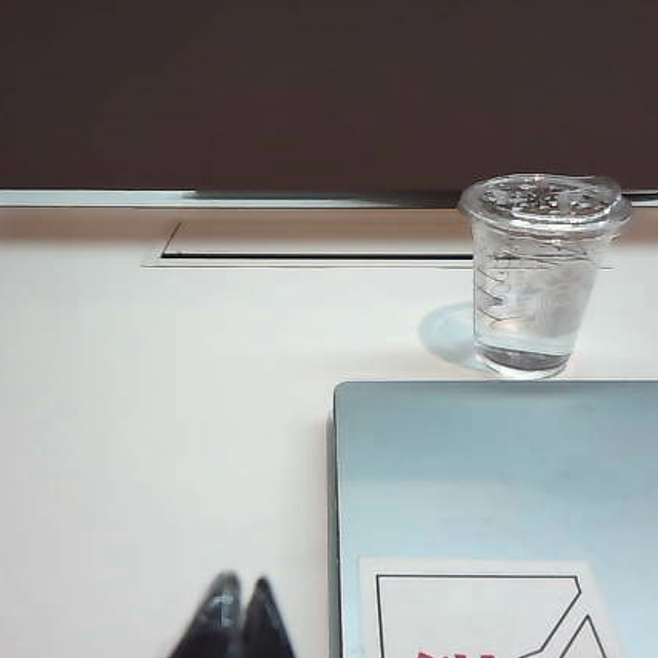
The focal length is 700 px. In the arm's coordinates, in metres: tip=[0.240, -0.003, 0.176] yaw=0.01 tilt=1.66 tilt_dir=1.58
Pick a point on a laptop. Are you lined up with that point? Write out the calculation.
Laptop: pixel (546, 475)
Where the gripper would land if lowered vertically: below the picture
Offset right in the picture ≈ 0.114 m
Offset up in the picture ≈ 0.201 m
Picture right, in the arm's axes = (cos(yaw), sin(yaw)) = (cos(0.01), sin(0.01)) = (1.000, 0.010)
Picture up, in the arm's axes = (-sin(yaw), cos(yaw)) = (-0.010, 1.000)
Move = offset right × picture right + offset up × picture up = 0.114 × (1.000, 0.010) + 0.201 × (-0.010, 1.000) = (0.112, 0.202) m
New position = tip + move = (0.240, -0.003) + (0.112, 0.202) = (0.352, 0.199) m
Length of the move = √(0.112² + 0.202²) = 0.231 m
Lined up (within 0.02 m)? 0.231 ≥ 0.02, so no
